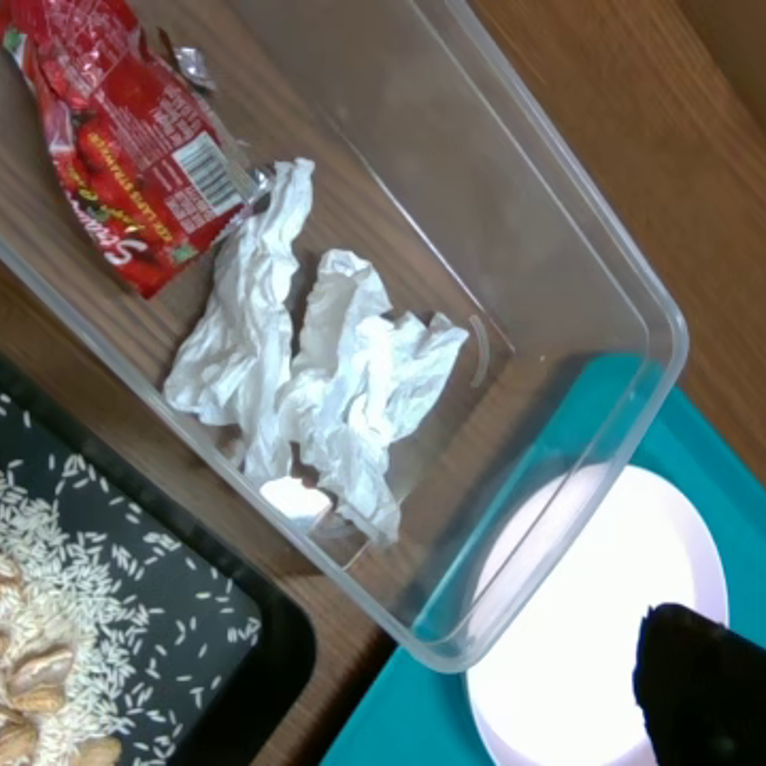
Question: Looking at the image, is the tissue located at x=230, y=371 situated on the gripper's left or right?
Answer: left

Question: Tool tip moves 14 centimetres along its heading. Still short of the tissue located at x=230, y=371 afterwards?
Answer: yes

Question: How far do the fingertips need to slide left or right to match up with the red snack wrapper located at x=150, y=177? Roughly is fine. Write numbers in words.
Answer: left seven centimetres

